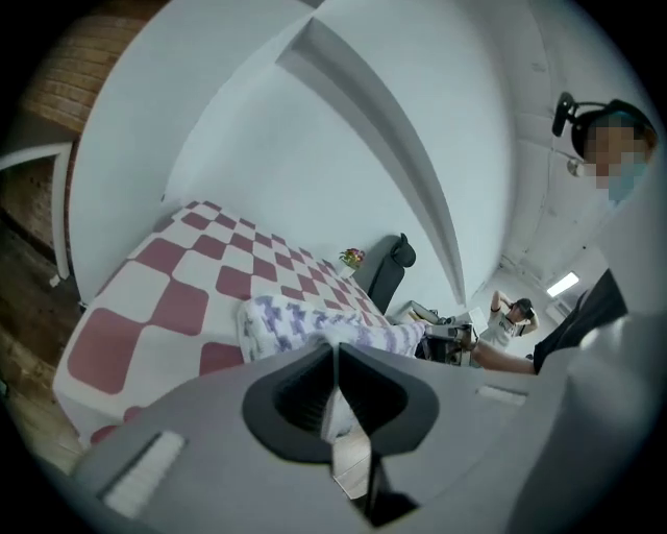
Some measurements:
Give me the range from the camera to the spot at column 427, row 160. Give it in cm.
60.9 centimeters

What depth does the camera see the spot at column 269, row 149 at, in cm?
48.3 centimeters

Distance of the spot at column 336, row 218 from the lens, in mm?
755 millimeters

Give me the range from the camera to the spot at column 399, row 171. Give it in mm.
743 millimeters

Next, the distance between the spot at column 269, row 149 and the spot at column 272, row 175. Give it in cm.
9.9 centimeters

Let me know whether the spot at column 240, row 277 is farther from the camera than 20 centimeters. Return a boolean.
true

